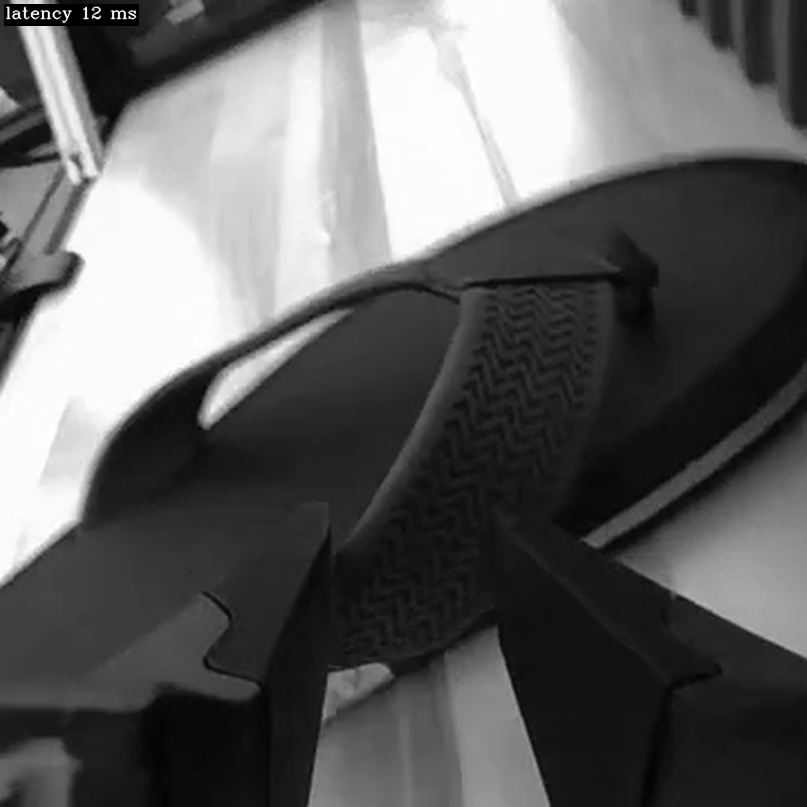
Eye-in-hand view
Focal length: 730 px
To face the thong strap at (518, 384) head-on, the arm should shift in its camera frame up.
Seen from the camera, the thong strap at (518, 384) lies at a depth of 124 mm.
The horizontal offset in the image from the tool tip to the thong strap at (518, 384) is 20 mm to the right.
